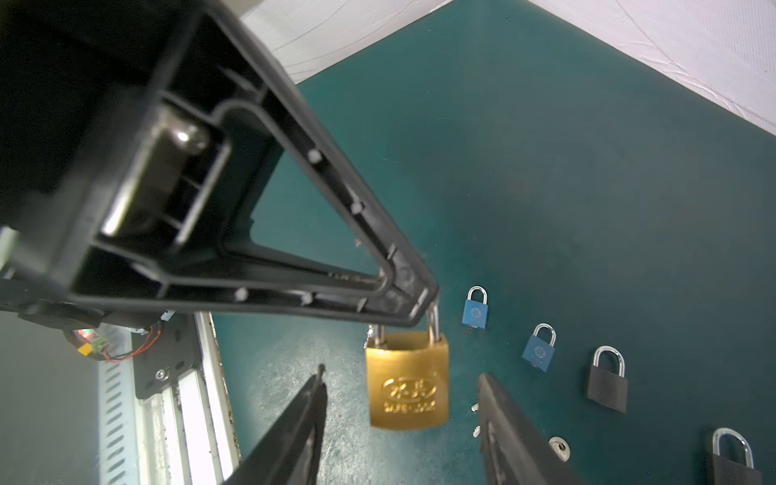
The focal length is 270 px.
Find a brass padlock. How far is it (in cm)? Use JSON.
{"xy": [408, 357], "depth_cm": 7.9}
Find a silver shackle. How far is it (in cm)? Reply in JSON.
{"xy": [602, 349], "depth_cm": 26.5}
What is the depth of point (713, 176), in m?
0.335
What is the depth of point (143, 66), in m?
0.048
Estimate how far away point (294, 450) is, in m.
0.069
